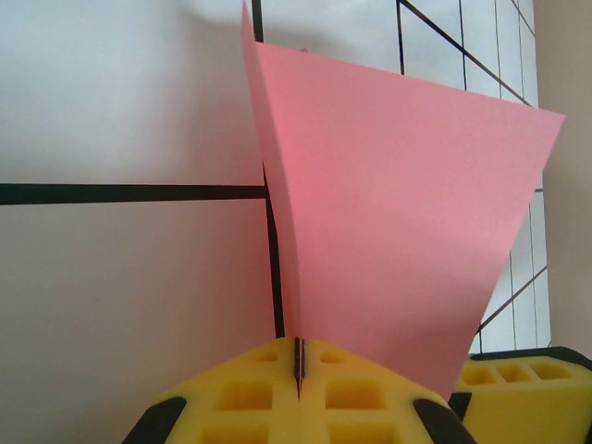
Prompt: Camera distance of point (32,252)?
Response: approximately 70 mm

Prompt: What's the distance from my viewpoint to point (184,126)?
Response: approximately 94 mm

Prompt: Estimate how far point (369,252) lies from point (569,77) in the physical scene.
Response: approximately 586 mm

